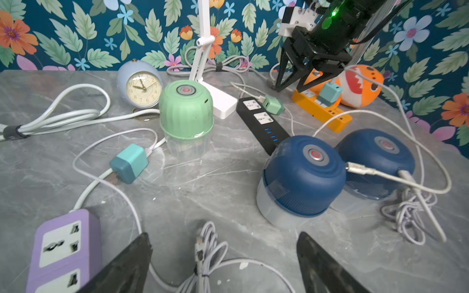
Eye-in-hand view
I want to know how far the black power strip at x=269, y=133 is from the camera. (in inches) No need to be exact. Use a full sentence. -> The camera is separated from the black power strip at x=269, y=133 by 13 in.
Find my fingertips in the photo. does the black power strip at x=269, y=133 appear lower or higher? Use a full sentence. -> In the photo, the black power strip at x=269, y=133 appears higher than the fingertips.
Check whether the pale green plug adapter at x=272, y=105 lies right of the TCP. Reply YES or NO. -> YES
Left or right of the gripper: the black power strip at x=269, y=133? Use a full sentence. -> To grasp the black power strip at x=269, y=133, the jaws have to slide right.
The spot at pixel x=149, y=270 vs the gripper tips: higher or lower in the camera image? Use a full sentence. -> In the camera image, the spot at pixel x=149, y=270 appears lower than the gripper tips.
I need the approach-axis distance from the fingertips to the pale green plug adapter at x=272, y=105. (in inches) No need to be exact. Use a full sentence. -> For the fingertips to be even with the pale green plug adapter at x=272, y=105, the arm must advance 13 in.
